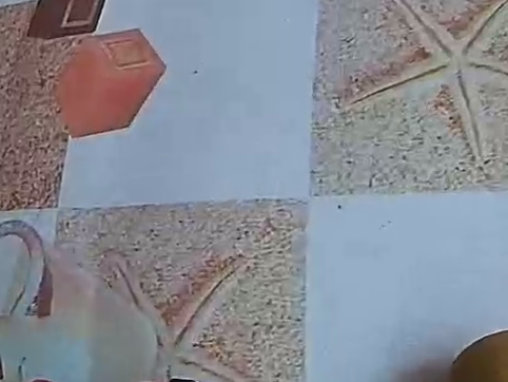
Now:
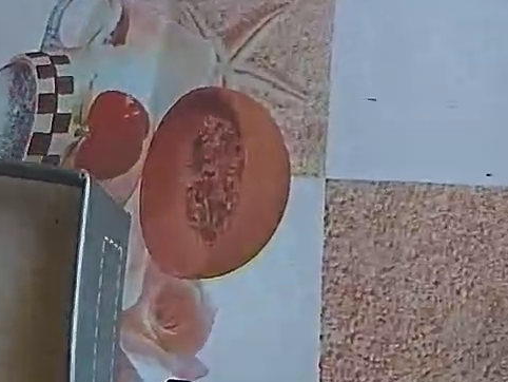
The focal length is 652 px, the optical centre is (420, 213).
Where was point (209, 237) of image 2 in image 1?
out of view
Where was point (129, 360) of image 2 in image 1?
out of view
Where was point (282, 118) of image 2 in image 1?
out of view
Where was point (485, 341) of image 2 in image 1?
out of view
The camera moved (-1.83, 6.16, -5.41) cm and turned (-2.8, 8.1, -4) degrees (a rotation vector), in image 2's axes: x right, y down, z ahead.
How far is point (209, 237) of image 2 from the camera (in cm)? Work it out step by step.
Same point in image 1: out of view, so can't triangulate
Depth ≈ 16.5 cm
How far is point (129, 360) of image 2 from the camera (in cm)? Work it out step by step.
Same point in image 1: out of view, so can't triangulate
Depth ≈ 15.5 cm
